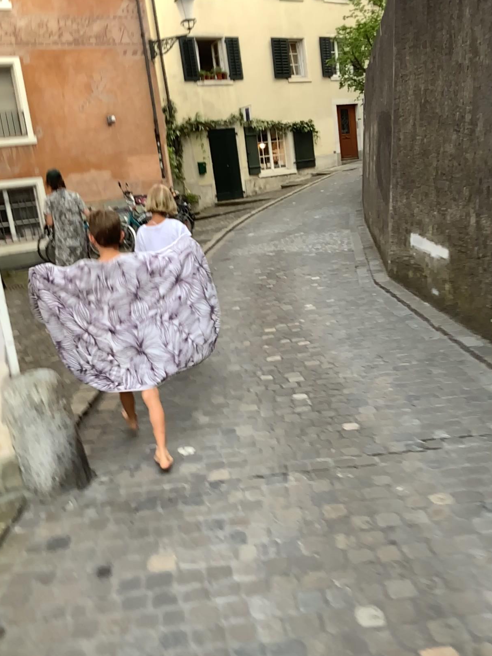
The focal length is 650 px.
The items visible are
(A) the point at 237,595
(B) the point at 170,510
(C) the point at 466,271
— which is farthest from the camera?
(C) the point at 466,271

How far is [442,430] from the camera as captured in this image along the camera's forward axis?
321cm

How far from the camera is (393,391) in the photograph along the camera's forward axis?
379 cm

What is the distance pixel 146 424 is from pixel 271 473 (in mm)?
934

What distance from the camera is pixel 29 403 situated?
2865 millimetres

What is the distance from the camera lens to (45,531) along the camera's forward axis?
2.63 m

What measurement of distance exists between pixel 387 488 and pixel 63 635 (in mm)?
1393

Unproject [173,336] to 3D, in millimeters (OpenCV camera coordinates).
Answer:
(-355, 40, 3173)

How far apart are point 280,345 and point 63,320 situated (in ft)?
6.93

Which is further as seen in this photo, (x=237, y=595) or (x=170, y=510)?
(x=170, y=510)

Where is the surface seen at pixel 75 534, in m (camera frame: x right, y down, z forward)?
(-0.68, 0.83, 2.60)

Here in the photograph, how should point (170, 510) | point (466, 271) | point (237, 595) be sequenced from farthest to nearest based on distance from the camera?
point (466, 271), point (170, 510), point (237, 595)

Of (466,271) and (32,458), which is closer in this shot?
(32,458)

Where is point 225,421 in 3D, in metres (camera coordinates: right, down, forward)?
(-0.12, 0.53, 3.63)

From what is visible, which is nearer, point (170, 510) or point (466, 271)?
point (170, 510)

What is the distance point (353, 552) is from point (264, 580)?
0.34m

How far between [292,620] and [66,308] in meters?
1.77

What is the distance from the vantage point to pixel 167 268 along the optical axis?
125 inches

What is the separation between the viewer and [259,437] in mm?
3384

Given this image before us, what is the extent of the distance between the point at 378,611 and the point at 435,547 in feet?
1.32

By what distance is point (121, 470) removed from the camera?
313 centimetres

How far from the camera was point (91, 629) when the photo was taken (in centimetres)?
206

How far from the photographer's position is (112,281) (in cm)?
304
